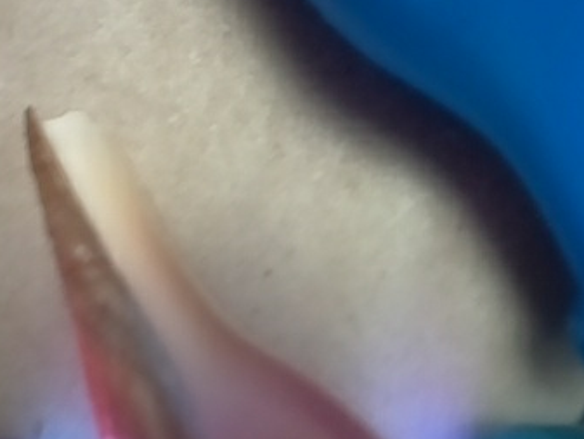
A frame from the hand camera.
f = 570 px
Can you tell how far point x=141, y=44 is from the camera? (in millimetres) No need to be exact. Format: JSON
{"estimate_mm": 61}
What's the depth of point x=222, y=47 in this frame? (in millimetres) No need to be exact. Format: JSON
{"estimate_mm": 62}
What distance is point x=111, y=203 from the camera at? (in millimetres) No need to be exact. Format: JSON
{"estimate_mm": 60}
